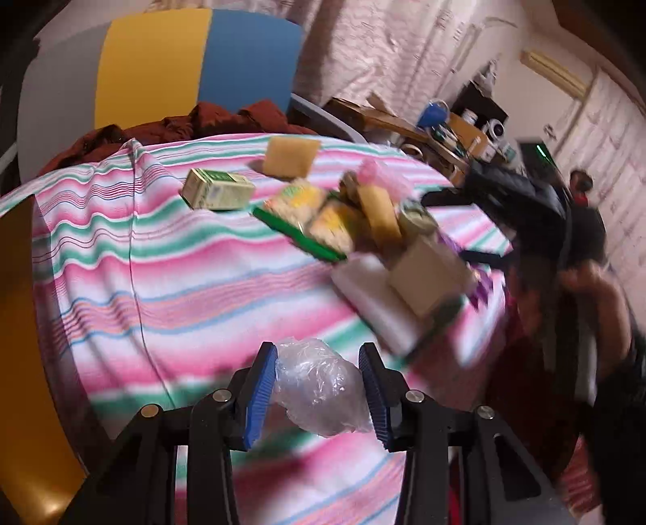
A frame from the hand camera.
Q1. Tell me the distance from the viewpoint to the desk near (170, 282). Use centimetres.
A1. It's about 17.3 centimetres away.

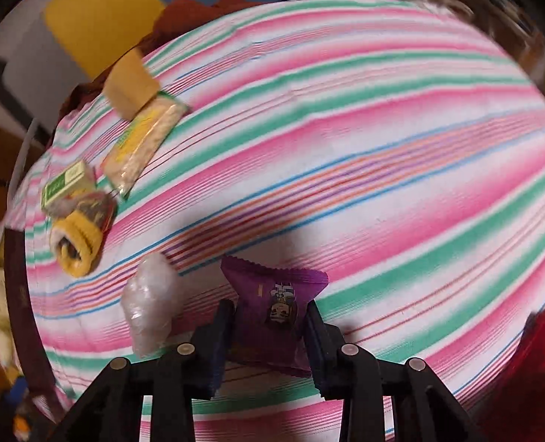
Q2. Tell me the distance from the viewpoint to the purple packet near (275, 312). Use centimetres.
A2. It's about 10.3 centimetres away.

